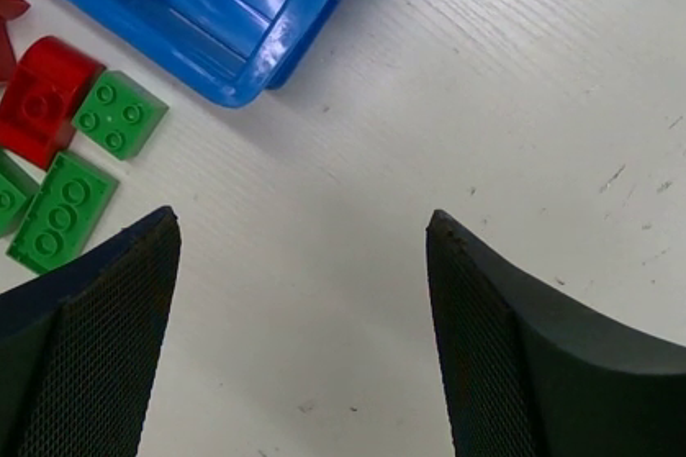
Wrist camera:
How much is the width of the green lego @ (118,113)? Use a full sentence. For the green lego @ (118,113), the width is 3.4 cm.
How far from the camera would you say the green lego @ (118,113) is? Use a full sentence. The range from the camera to the green lego @ (118,113) is 30.8 cm.
